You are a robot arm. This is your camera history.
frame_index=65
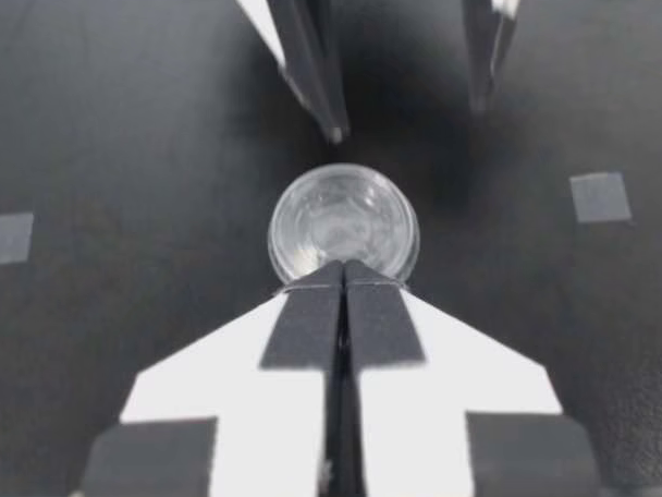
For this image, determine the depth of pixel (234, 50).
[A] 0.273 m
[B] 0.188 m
A
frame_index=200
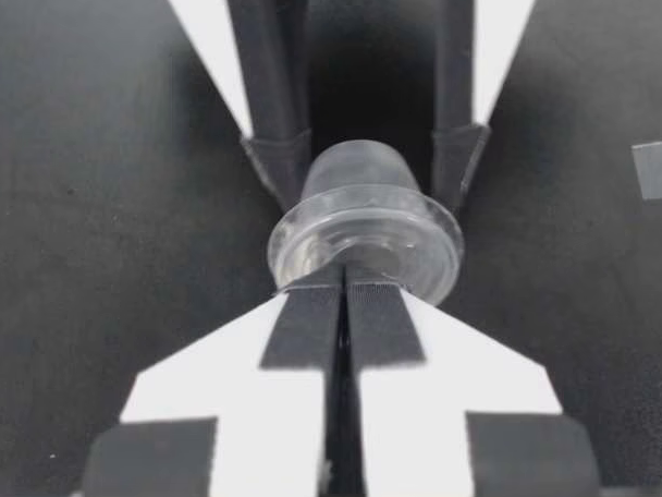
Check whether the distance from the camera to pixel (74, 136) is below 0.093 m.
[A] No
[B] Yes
A
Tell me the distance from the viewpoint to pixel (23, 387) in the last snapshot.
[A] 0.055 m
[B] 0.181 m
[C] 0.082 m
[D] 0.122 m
B
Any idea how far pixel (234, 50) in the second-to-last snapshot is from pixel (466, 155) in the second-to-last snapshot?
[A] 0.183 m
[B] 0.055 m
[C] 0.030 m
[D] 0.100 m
D
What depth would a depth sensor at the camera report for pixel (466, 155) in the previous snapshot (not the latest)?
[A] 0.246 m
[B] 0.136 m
A
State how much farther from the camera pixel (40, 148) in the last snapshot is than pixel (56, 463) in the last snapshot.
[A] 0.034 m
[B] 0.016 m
A
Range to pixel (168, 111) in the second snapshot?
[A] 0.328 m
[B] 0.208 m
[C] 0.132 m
B
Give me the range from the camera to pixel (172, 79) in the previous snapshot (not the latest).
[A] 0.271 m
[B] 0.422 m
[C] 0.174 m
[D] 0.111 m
A
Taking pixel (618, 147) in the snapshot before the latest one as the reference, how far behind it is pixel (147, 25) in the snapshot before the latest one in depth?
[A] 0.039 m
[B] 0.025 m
A
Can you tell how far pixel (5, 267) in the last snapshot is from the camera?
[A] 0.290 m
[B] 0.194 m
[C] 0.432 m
B
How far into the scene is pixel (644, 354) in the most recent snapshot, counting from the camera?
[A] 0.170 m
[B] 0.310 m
A
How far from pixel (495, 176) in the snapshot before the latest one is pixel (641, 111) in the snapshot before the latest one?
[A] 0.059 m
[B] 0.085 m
A
